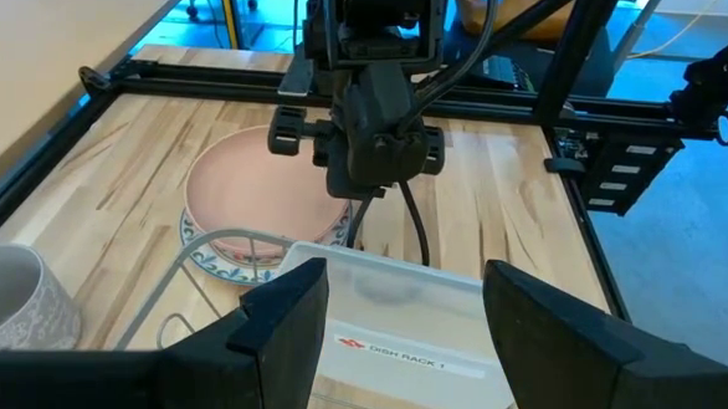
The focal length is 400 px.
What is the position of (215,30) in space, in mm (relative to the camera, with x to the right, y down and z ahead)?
(-909, -1064, 2442)

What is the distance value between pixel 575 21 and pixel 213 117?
565 mm

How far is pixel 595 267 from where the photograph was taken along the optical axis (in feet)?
1.579

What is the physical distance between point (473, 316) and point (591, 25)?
18.75 inches

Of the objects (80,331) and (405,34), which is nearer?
(405,34)

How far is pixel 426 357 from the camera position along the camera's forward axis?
0.267 metres

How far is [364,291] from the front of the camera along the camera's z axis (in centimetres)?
30.2

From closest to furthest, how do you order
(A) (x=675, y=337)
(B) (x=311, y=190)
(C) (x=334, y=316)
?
(C) (x=334, y=316)
(B) (x=311, y=190)
(A) (x=675, y=337)

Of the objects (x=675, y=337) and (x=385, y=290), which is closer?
(x=385, y=290)

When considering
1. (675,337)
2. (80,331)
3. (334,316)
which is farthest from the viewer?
(675,337)

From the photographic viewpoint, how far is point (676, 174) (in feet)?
5.510

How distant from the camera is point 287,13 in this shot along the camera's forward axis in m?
2.612

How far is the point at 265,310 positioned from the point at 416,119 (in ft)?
0.726

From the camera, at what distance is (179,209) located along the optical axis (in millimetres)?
518

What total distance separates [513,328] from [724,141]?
80.0 centimetres

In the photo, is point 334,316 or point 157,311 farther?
point 157,311

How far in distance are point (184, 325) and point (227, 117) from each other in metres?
0.374

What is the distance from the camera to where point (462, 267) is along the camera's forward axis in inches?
18.63

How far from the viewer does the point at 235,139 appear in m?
0.602

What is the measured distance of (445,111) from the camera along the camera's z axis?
67.7cm

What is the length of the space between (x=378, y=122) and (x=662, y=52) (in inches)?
112.46

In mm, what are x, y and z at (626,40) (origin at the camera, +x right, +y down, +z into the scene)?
(808, -504, 1242)

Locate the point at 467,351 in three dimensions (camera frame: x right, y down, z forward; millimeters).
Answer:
(69, 98, 268)
